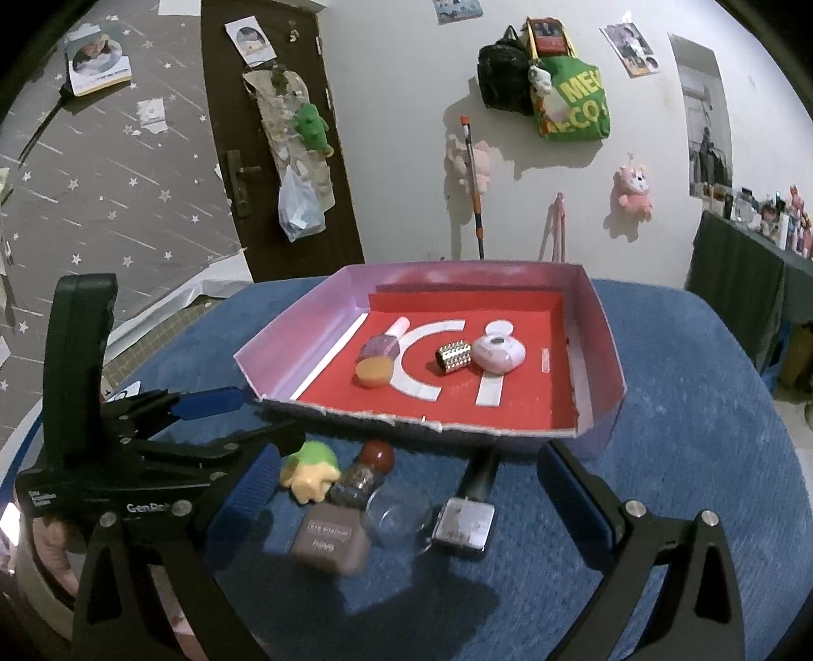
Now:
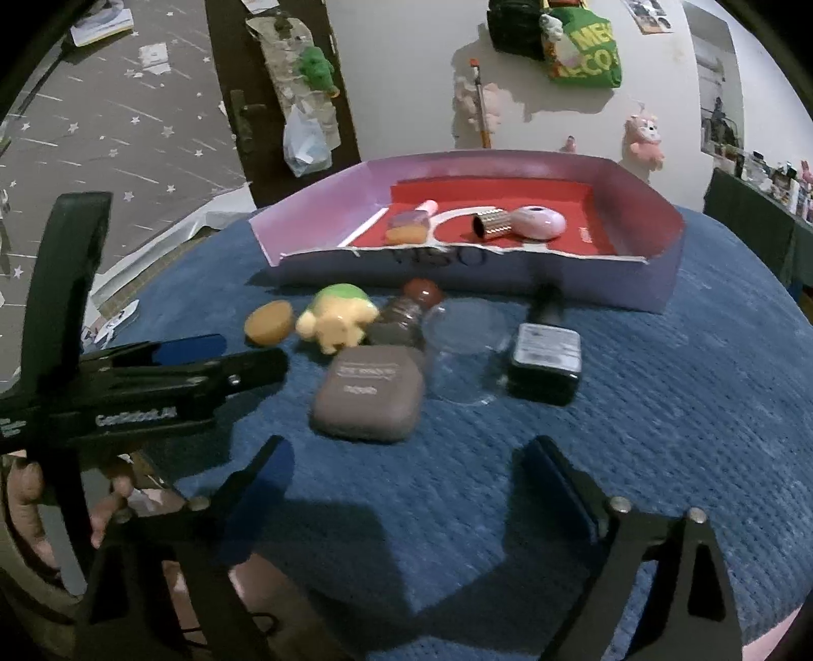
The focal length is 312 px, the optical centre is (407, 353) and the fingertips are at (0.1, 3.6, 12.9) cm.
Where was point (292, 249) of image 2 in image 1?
[271, 384]
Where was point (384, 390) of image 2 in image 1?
[339, 550]
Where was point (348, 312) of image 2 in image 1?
[316, 475]
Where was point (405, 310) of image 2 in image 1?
[359, 480]
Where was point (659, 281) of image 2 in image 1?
[590, 442]
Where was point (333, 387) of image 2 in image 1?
[304, 539]
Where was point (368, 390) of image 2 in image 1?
[328, 546]
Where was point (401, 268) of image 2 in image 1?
[362, 424]
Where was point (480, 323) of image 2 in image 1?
[411, 507]
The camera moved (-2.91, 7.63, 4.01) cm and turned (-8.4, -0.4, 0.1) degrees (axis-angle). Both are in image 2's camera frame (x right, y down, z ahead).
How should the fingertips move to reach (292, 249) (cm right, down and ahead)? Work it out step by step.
In image 1: (271, 384)
Lens distortion: too large to triangulate
Depth ≈ 27.4 cm
Right of the camera ≈ -11.1 cm
Down from the camera ≈ -10.0 cm
Offset = (right, down, depth) - fingertips = (-11.1, -10.0, 27.4) - (0.1, 3.6, 12.9) = (-11.2, -13.6, 14.5) cm
Between the fingers? no
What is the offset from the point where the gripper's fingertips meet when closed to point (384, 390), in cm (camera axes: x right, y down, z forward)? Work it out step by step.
In image 1: (339, 550)
Lens distortion: too large to triangulate
Depth ≈ 13.1 cm
Right of the camera = (x - centre x) * depth / focal length = (384 - 407) * 13.1 / 312 = -1.0 cm
Down from the camera = (y - centre y) * depth / focal length = (390 - 353) * 13.1 / 312 = 1.6 cm
Offset = (right, down, depth) - fingertips = (-1.0, 1.6, 13.1) - (0.1, 3.6, 12.9) = (-1.1, -2.0, 0.2) cm
Between the fingers? no
